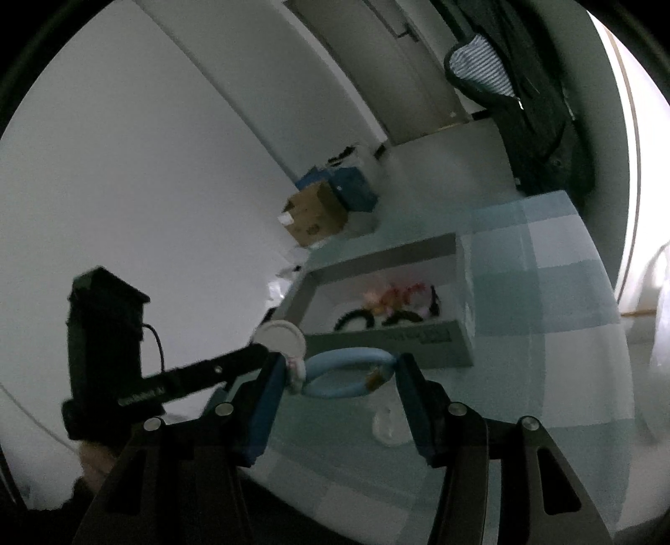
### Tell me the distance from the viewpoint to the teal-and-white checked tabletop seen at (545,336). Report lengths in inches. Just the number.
6.0

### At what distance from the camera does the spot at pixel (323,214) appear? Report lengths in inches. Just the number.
45.6

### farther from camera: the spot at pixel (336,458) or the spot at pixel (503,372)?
spot at pixel (336,458)

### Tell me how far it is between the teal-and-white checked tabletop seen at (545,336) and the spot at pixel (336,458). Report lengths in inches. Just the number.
7.7

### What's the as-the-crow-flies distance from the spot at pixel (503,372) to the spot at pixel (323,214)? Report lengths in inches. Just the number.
43.3

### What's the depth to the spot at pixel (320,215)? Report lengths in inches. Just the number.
45.8

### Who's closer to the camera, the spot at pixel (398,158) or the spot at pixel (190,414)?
spot at pixel (190,414)

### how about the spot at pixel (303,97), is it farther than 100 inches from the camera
no

